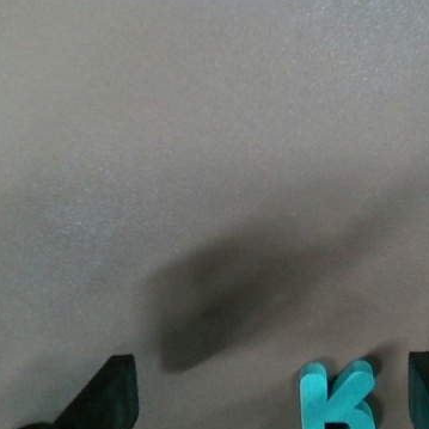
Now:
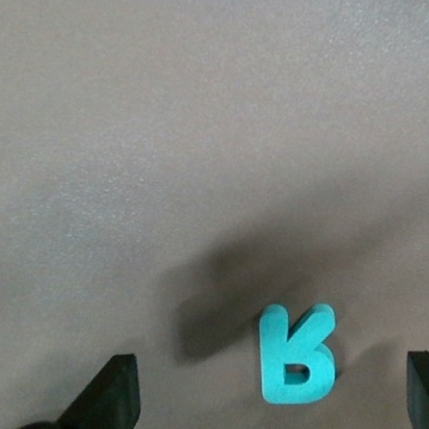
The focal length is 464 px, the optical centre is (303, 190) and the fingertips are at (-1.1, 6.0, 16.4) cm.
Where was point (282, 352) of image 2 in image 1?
[322, 411]
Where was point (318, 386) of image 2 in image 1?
out of view
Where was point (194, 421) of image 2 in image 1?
out of view
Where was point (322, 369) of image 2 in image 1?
[362, 426]
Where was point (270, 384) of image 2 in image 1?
out of view
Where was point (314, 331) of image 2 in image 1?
[354, 390]
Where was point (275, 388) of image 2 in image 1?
out of view
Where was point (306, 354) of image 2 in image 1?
[346, 412]
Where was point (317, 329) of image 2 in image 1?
[357, 387]
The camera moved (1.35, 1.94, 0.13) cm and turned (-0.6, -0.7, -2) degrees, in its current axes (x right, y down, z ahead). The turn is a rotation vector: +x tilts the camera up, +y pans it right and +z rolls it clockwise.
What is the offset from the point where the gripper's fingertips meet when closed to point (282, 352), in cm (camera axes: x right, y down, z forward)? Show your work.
In image 1: (322, 411)
Lens distortion: small
With the camera's turn undone = (322, 411) rotated by (0.6, 0.7, 2) degrees = (320, 406)
Shift in y = 406 − 352 = 54 px
Pixels from centre = 406 − 190 = 216 px
Depth = (focal length × move down − pixels from centre × move ahead) ÷ shift = (464 × 1.94 − 216 × 0.13) ÷ 54 = (900.16 − 28.08) ÷ 54 = 872.08 ÷ 54 = 16.1 cm
Right of the camera = (x − centre x) × depth ÷ focal length = (282 − 303) × 16.1 ÷ 464 = -0.7 cm
Down from the camera = (y − centre y) × depth ÷ focal length = (352 − 190) × 16.1 ÷ 464 = 5.6 cm
Offset = (right, down, depth) − fingertips = (-0.7, 5.6, 16.1) − (-1.1, 6.0, 16.4) = (0.4, -0.4, -0.3) cm
Between the fingers? yes
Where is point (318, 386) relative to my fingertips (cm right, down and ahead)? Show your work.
In image 1: out of view, so can't triangulate
Estimated depth ≈ 16.2 cm
Right of the camera = (x − centre x) × depth ÷ focal length = (318 − 303) × 16.2 ÷ 464 = 0.5 cm
Down from the camera = (y − centre y) × depth ÷ focal length = (386 − 190) × 16.2 ÷ 464 = 6.8 cm
Offset = (right, down, depth) − fingertips = (0.5, 6.8, 16.2) − (-1.1, 6.0, 16.4) = (1.6, 0.8, -0.2) cm
Between the fingers? yes
